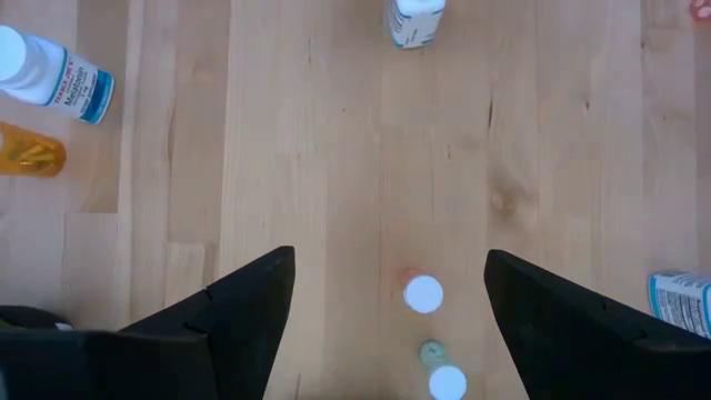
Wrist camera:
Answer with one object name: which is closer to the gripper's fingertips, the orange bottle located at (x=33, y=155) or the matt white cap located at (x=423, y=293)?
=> the matt white cap
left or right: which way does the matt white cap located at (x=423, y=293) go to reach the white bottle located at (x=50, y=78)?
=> left
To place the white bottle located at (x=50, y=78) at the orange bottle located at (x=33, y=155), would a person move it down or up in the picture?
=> down
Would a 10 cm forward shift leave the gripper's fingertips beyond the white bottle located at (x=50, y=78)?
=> no
